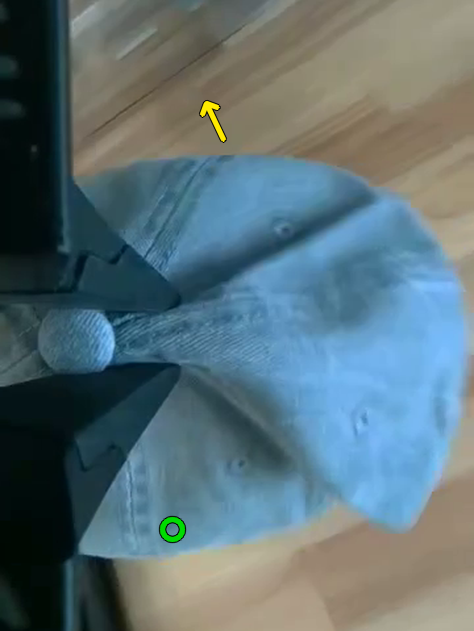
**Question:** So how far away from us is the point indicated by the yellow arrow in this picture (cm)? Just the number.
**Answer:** 29.9

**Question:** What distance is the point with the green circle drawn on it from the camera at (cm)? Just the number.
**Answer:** 11.8

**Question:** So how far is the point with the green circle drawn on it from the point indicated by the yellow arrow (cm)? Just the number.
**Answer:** 27.9

